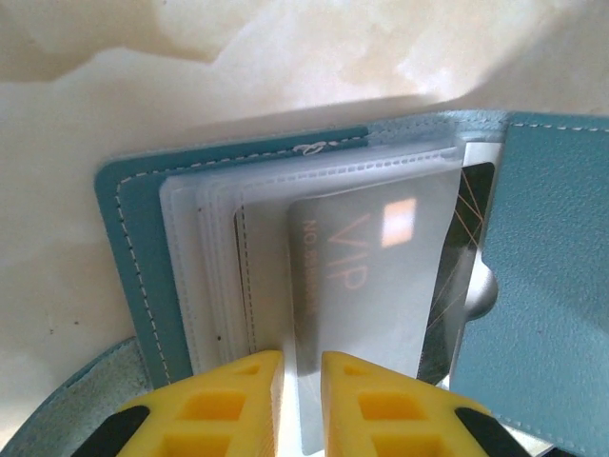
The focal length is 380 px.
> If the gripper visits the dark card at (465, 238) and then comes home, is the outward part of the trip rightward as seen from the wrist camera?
yes
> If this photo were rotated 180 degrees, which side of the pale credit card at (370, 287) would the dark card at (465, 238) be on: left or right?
left
